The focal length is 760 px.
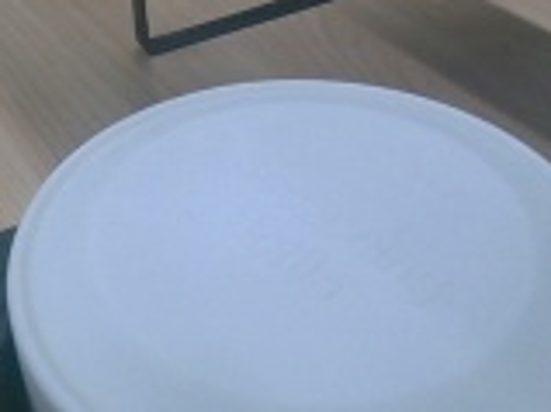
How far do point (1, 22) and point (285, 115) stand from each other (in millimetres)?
412

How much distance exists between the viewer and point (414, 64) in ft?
1.379

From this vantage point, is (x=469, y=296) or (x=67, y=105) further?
(x=67, y=105)

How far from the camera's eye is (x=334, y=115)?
0.098 m

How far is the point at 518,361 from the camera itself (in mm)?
71

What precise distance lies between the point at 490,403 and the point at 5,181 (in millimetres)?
304

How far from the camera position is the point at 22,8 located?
1.552ft

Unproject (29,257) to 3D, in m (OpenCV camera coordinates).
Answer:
(-0.026, 0.006, 0.079)

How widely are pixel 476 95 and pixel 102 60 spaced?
20.3 cm

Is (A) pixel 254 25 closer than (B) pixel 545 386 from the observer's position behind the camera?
No

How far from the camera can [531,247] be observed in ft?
0.267

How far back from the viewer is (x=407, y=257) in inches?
3.15

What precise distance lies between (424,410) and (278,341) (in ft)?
0.048

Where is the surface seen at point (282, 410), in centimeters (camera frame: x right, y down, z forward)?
(0.1, 1.8, 6.6)

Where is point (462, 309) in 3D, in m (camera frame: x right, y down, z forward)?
(0.018, 0.010, 0.075)

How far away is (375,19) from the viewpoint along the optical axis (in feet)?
1.514

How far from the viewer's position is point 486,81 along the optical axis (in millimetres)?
408

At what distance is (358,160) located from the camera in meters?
0.091

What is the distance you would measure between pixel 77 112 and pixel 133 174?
307 mm

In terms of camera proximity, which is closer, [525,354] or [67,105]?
[525,354]
